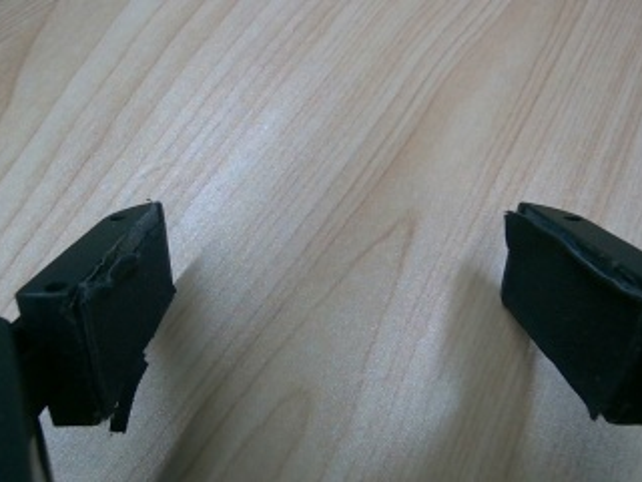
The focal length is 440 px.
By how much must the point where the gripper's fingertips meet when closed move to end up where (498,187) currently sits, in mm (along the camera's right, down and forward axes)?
(40, -16, 3)

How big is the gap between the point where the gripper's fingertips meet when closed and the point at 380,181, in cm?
2.0

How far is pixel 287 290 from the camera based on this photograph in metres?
0.101

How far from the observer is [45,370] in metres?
0.060

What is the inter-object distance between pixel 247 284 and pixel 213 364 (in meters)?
0.019

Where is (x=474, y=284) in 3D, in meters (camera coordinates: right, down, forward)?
(0.036, 0.010, 0.103)

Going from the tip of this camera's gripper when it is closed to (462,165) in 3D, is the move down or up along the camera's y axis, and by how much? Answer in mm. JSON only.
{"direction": "up", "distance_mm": 22}

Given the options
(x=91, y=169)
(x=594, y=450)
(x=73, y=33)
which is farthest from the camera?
(x=73, y=33)

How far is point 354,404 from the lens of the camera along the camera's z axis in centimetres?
9.1

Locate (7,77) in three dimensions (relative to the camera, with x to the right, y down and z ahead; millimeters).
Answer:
(-93, -48, 125)

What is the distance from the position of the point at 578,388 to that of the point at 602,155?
0.074 meters

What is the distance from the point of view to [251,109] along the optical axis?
122mm

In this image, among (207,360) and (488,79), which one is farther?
(488,79)

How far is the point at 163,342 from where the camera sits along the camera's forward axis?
95mm

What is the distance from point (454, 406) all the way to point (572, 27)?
0.409 ft

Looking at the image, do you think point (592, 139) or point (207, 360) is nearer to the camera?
point (207, 360)

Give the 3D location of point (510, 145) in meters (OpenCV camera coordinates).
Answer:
(0.051, -0.026, 0.120)

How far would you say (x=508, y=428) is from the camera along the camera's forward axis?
9.0 cm

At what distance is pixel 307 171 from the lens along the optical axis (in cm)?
11.4

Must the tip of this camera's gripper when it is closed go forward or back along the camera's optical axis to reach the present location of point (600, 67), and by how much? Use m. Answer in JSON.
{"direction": "forward", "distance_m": 0.021}

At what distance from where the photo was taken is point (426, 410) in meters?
0.091

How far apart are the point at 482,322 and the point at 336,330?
33 millimetres

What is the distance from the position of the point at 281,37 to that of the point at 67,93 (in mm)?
66

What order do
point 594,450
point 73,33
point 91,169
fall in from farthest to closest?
point 73,33 > point 91,169 > point 594,450

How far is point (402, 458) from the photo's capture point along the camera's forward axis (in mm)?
87

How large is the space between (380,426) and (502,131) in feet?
0.278

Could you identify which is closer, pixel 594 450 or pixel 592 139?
pixel 594 450
